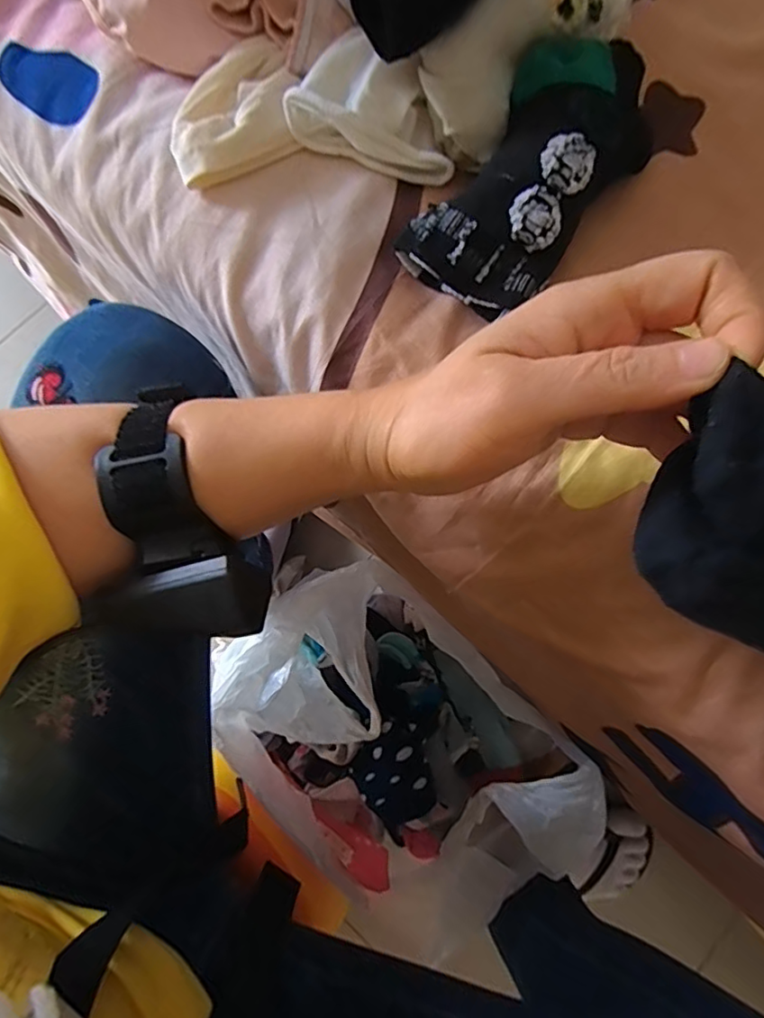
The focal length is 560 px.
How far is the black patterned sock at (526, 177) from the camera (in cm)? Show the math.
Edges: (628, 43), (455, 299)
Real span: about 14.6 cm
Apparent span = sqrt((628 - 455)^2 + (299 - 43)^2) = 309 px
Depth = focal length * real span / apparent span = 560 * 14.6 / 309 = 26.5 cm
